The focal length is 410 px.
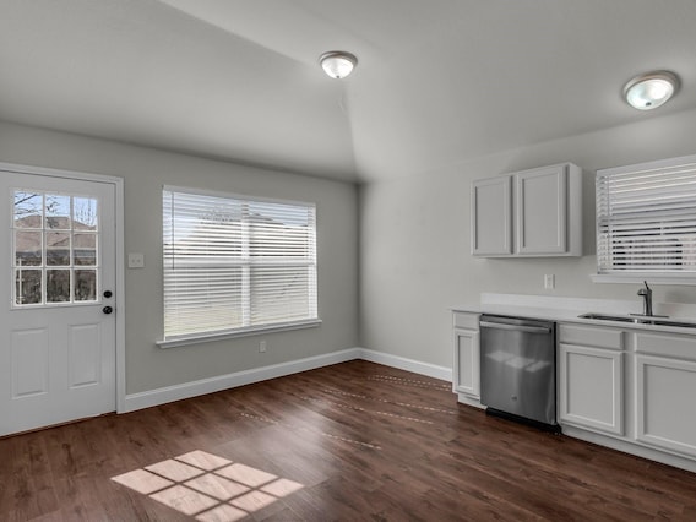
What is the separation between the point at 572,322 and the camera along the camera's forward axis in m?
3.00

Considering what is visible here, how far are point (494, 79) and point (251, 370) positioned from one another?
12.1ft

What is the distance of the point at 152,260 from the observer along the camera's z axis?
390 centimetres

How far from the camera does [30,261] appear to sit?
3.33 metres

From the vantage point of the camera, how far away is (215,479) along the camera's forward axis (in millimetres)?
2568

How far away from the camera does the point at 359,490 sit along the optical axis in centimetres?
240

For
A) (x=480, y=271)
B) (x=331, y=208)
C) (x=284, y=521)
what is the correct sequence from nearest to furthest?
(x=284, y=521) → (x=480, y=271) → (x=331, y=208)

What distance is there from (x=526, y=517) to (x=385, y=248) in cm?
350

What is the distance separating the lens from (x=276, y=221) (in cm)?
480

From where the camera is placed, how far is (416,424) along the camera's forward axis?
3.34 meters

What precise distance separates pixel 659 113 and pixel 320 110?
2779 millimetres

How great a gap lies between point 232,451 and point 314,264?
104 inches

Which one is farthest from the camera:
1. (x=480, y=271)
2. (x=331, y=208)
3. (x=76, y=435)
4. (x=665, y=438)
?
(x=331, y=208)

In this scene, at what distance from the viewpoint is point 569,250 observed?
130 inches

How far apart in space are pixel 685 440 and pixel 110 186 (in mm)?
4702

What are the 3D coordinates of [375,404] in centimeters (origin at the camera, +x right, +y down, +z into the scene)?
(26, 134, 380)

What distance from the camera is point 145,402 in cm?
381

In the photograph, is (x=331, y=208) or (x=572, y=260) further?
(x=331, y=208)

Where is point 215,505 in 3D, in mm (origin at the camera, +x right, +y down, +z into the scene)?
(-735, 1355, 2298)

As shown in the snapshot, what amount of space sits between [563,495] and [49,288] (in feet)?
13.0

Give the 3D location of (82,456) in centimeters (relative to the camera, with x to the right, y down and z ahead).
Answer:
(-183, 135, 289)

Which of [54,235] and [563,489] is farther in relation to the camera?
[54,235]

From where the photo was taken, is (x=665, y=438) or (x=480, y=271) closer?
(x=665, y=438)
